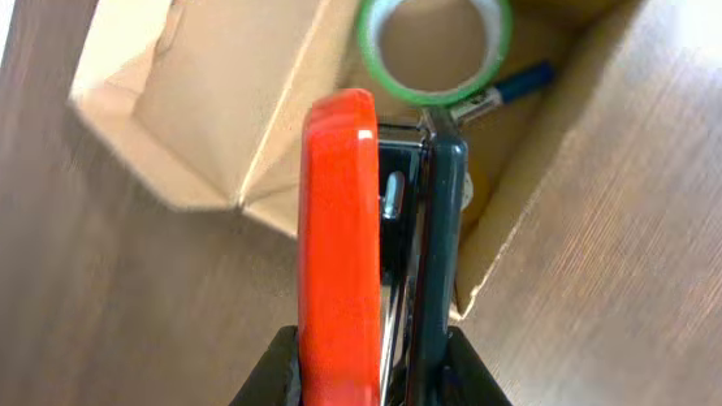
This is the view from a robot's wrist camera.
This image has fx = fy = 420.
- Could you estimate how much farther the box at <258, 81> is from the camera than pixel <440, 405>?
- ~0.154 metres
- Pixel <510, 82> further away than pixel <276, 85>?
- yes
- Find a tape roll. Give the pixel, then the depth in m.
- <374, 42>, 0.277 metres
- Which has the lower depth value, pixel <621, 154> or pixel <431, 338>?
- pixel <431, 338>
